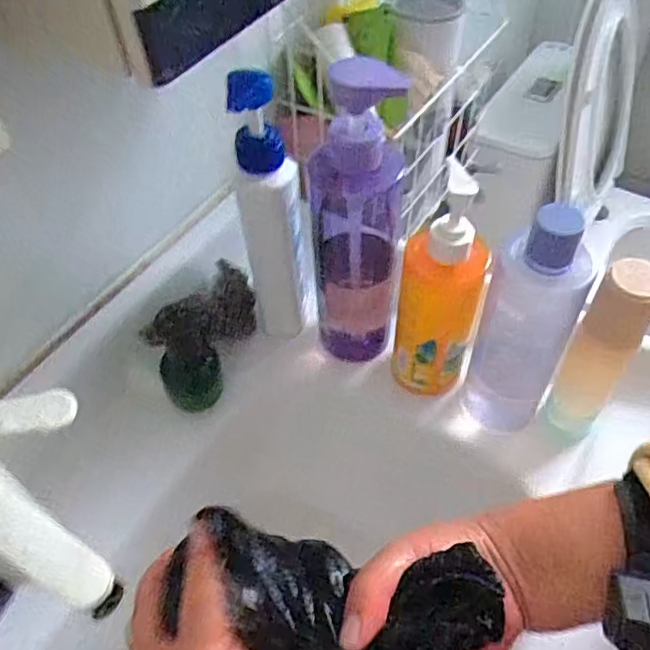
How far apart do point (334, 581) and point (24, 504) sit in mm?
191

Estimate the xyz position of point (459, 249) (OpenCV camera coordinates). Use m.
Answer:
(0.093, -0.052, 0.415)

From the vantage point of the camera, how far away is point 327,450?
1.800 feet

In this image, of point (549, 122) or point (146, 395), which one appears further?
point (549, 122)

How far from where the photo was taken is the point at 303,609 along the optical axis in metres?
0.296

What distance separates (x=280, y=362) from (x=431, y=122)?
12.82 inches

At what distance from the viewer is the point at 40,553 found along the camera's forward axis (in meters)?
0.341

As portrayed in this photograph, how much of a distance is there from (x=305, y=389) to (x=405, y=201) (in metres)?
0.264

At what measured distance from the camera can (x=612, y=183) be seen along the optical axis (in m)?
1.391

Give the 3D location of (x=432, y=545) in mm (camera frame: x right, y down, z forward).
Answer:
(56, 116, 315)

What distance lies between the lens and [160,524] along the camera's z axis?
523 mm

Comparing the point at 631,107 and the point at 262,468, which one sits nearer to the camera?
the point at 262,468

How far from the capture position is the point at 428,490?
525 millimetres

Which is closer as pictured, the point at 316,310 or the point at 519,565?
the point at 519,565

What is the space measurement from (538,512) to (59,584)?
0.268m

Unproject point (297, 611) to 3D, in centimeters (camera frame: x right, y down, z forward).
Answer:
(-1.3, 14.1, 29.5)

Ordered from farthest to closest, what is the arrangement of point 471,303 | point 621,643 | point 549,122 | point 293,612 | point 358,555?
1. point 549,122
2. point 358,555
3. point 471,303
4. point 293,612
5. point 621,643

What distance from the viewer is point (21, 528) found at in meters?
0.346

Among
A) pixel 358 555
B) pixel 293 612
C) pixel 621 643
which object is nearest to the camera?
pixel 621 643

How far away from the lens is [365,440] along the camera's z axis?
54.9 cm

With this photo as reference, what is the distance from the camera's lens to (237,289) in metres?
0.543

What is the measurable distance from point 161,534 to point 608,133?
1239 mm

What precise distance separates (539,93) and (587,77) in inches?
3.25
